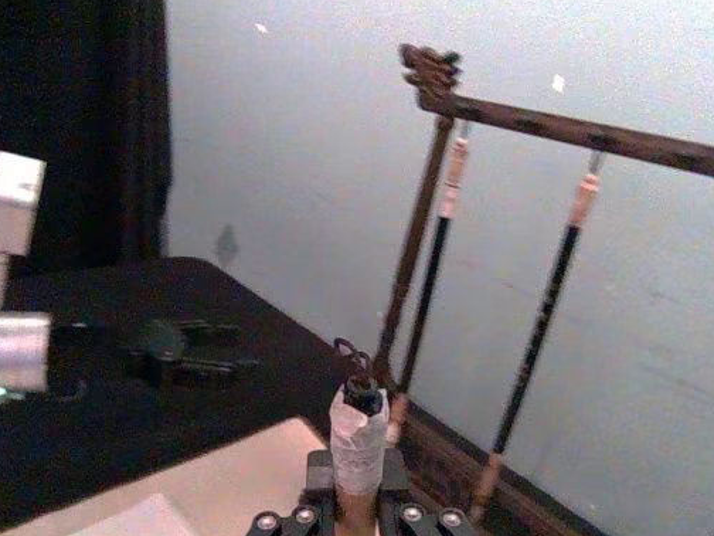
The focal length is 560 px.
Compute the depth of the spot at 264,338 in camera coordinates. About 73.0cm
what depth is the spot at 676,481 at About 46.3cm
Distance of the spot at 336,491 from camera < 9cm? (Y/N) N
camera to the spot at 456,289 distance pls About 59.3cm
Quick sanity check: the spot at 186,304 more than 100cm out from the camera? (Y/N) N
